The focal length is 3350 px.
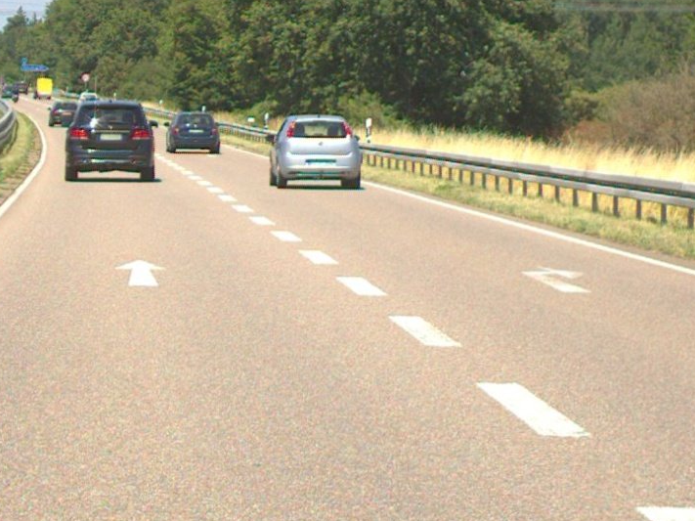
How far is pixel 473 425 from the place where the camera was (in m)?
16.6

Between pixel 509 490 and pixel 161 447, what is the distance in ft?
6.98

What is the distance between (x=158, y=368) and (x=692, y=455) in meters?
5.17

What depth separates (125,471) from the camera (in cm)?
1422

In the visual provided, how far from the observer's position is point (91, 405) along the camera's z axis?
17384 mm

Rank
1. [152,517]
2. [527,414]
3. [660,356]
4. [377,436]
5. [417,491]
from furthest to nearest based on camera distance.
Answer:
[660,356]
[527,414]
[377,436]
[417,491]
[152,517]

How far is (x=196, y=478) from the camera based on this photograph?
1393 centimetres

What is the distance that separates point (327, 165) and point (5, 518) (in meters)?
52.8

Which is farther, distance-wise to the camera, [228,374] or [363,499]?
[228,374]

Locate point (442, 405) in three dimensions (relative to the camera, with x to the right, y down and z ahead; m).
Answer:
(0.50, 0.76, 17.74)

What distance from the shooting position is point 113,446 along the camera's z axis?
15.3 meters

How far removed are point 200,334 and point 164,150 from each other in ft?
155

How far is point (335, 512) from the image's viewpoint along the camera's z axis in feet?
41.8

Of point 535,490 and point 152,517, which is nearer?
point 152,517

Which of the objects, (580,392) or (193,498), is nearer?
(193,498)

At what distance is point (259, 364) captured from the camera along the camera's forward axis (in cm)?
2042

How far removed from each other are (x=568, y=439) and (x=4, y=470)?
3.08 metres

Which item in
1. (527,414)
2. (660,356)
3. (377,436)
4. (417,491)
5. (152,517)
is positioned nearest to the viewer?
(152,517)

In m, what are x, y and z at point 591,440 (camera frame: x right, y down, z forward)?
(1.16, 0.85, 16.02)

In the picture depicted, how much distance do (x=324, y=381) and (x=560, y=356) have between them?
9.07 ft

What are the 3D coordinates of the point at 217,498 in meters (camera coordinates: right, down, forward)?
(-0.52, 0.94, 13.32)

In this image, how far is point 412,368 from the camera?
66.0ft

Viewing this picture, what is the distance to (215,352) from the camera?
21.3 m
